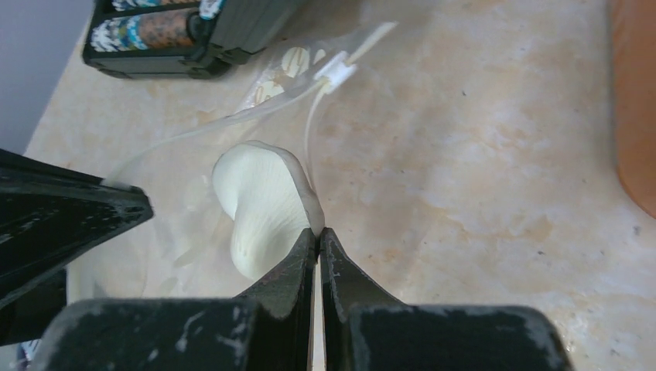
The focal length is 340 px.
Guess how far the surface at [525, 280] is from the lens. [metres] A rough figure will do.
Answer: 0.24 metres
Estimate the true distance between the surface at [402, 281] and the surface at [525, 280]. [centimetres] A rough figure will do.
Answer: 9 centimetres
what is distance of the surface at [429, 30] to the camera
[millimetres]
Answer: 307 millimetres
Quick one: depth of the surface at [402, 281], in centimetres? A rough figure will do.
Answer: 28 centimetres
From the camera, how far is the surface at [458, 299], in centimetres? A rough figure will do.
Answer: 26 centimetres
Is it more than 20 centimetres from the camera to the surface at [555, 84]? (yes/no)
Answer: Yes
